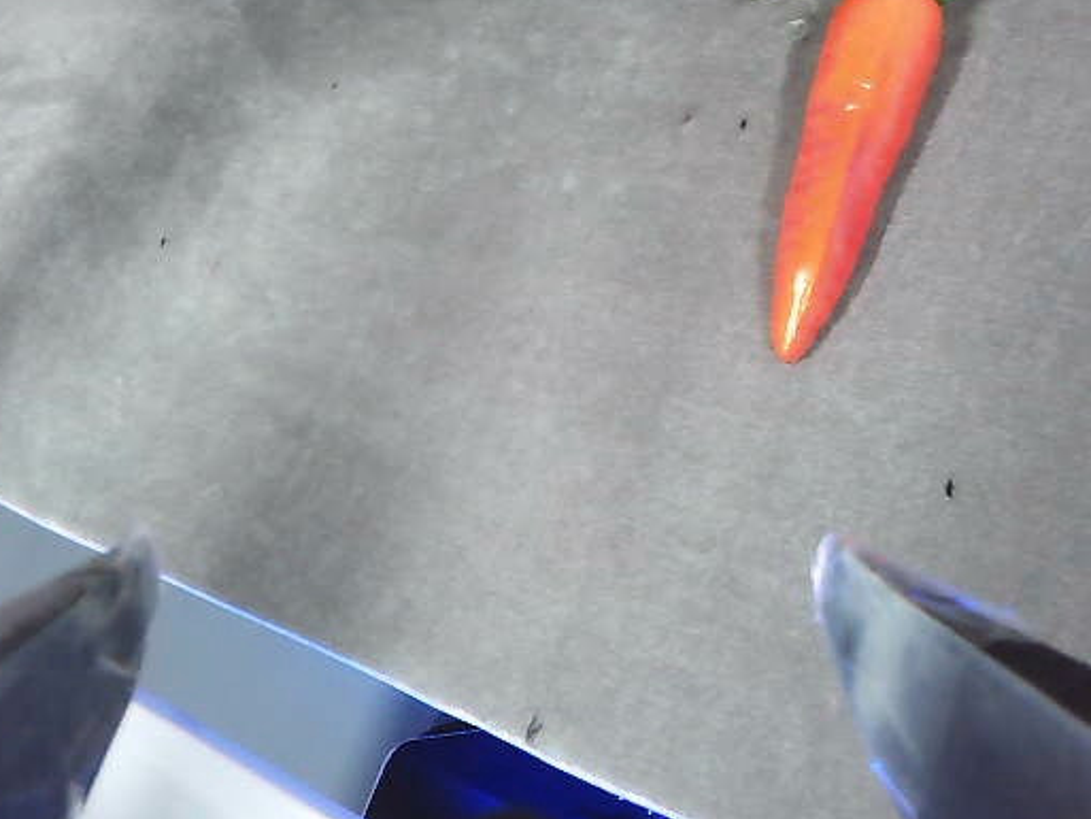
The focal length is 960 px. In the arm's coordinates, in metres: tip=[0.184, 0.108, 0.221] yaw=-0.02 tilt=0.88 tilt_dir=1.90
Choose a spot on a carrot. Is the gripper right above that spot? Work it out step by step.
Carrot: pixel (883, 41)
Going straight down, the gripper lands at: (734, 722)
Gap right in the picture ≈ 0.079 m
Gap up in the picture ≈ 0.218 m
Picture right, in the arm's axes = (cos(yaw), sin(yaw)) = (cos(-0.02), sin(-0.02)) = (1.000, -0.020)
Picture up, in the arm's axes = (-sin(yaw), cos(yaw)) = (0.020, 1.000)
Move = gap right × picture right + gap up × picture up = 0.079 × (1.000, -0.020) + 0.218 × (0.020, 1.000) = (0.083, 0.216) m
New position = tip + move = (0.184, 0.108) + (0.083, 0.216) = (0.267, 0.324) m
Distance to move = √(0.083² + 0.216²) = 0.231 m
Lined up (within 0.02 m)? 0.231 ≥ 0.02, so no
